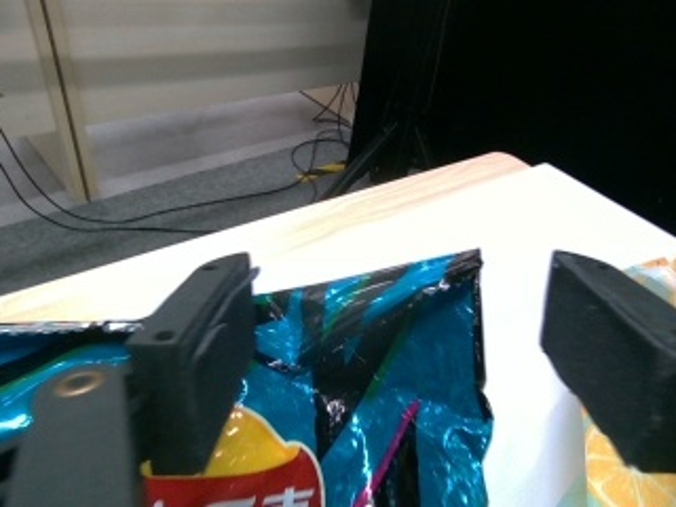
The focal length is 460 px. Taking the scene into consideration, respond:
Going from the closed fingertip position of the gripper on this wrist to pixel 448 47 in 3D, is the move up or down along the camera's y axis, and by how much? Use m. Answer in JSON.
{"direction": "up", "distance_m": 0.638}

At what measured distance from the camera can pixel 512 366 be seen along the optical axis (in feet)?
1.02

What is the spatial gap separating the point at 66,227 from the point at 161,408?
147.6 centimetres

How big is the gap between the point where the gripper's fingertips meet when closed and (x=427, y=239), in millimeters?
304

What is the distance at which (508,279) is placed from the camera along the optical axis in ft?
1.25

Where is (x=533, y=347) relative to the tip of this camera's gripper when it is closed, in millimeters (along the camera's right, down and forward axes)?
(128, 61, 214)

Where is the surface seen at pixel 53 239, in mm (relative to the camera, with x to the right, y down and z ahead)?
(-785, -38, 1292)

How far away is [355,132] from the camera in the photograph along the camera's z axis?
151.5 centimetres

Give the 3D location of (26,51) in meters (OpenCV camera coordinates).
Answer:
(-0.721, -0.468, 1.084)

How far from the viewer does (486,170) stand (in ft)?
1.84

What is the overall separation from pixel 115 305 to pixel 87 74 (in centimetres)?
115.8

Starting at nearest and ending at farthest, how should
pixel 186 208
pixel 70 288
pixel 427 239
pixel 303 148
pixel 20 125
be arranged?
1. pixel 70 288
2. pixel 427 239
3. pixel 20 125
4. pixel 186 208
5. pixel 303 148

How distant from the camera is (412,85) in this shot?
144.6 cm

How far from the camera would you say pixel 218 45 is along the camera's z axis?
4.663 ft

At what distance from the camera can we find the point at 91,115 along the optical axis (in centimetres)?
128.4

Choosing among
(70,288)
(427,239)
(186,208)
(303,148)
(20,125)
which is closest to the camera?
(70,288)

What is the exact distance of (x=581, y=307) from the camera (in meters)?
0.09

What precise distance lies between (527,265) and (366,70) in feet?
3.61

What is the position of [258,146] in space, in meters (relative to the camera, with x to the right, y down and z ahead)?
(-0.312, -0.423, 1.832)

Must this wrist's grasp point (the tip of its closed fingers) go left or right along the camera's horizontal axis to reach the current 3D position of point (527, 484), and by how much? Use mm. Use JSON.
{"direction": "right", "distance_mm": 91}

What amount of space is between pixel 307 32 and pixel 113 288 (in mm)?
1521

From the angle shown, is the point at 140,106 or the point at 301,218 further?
the point at 140,106

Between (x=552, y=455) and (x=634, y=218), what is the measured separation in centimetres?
35.7

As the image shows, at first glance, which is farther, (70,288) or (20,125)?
(20,125)

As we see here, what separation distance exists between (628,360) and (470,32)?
149.2 cm

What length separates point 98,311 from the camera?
30.0cm
